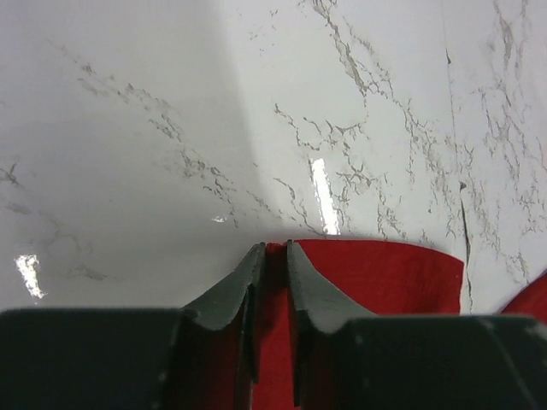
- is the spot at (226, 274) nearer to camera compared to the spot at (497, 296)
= yes
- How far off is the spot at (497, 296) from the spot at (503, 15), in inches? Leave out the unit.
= 8.4
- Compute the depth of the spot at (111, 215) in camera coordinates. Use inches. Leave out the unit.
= 4.9
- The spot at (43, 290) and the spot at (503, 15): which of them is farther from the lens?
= spot at (503, 15)
